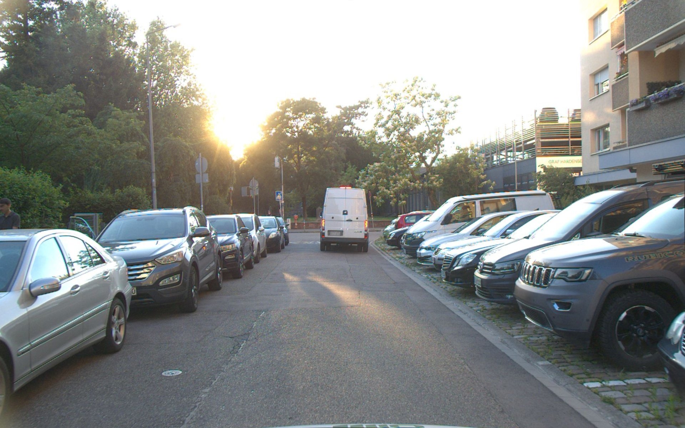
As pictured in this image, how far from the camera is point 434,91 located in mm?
50329

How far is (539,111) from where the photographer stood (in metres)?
51.6

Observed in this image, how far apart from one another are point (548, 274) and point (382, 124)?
46.6 metres

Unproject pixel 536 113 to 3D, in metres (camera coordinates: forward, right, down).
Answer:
(51.63, 16.88, -8.29)

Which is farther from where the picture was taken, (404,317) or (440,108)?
(440,108)

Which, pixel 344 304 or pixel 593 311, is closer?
pixel 593 311

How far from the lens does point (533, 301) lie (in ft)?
20.7

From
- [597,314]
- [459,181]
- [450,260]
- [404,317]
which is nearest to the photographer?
[597,314]

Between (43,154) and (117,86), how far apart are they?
50.9 ft

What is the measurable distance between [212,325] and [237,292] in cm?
345

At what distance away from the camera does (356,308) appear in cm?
934

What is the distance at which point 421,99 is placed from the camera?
50.0 m

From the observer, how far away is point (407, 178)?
4939 cm

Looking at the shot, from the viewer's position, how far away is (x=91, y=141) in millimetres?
21562

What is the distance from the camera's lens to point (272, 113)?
6986 centimetres

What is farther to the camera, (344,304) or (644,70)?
(644,70)

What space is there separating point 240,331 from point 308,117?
63.1m

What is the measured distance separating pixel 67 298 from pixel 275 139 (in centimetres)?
6317

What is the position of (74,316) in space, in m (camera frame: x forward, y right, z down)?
(5.54, -2.63, 0.97)

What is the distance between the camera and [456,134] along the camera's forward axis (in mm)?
49489

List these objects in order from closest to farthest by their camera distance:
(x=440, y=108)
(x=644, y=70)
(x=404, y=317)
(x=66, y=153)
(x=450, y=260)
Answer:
(x=404, y=317) → (x=450, y=260) → (x=644, y=70) → (x=66, y=153) → (x=440, y=108)

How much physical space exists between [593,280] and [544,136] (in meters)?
59.7

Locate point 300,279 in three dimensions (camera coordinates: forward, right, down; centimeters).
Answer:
(1335, -111, 152)
